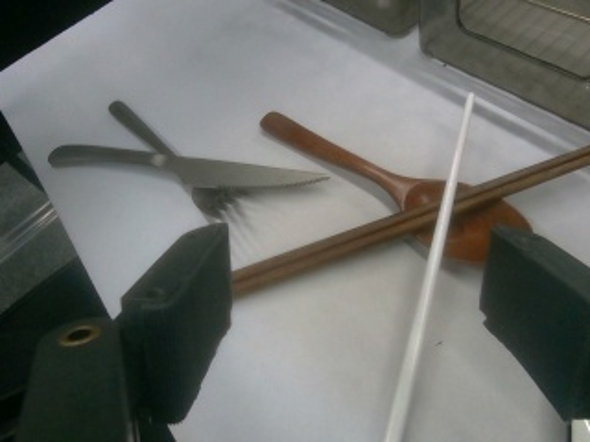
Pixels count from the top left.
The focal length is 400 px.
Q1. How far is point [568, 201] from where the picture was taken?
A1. 19.4 cm

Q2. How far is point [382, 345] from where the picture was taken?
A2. 18.7 cm

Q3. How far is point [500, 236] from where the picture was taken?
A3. 8.9 cm

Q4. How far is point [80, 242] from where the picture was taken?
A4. 27.5 cm

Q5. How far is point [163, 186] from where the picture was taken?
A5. 27.8 cm

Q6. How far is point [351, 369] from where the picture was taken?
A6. 18.6 cm

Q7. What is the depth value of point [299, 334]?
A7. 20.1 cm

